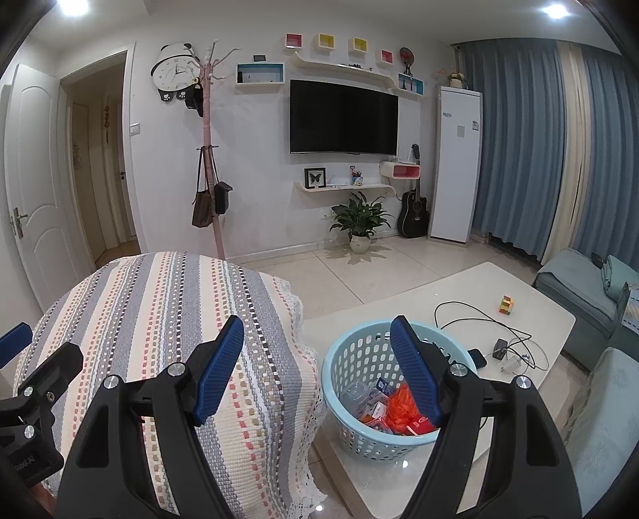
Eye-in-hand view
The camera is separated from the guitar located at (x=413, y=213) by ninety-seven inches.
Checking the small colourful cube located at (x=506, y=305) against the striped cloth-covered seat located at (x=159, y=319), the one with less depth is the striped cloth-covered seat.
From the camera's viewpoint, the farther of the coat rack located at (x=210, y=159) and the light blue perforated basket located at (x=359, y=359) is the coat rack.
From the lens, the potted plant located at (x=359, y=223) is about seventy-nine inches away.
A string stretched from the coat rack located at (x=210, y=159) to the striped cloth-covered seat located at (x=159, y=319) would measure fifty-five inches.
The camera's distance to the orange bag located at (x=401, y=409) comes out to sixteen inches.
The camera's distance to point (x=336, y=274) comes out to seventy-four inches.
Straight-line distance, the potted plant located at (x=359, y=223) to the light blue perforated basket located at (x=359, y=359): sixty-five inches.
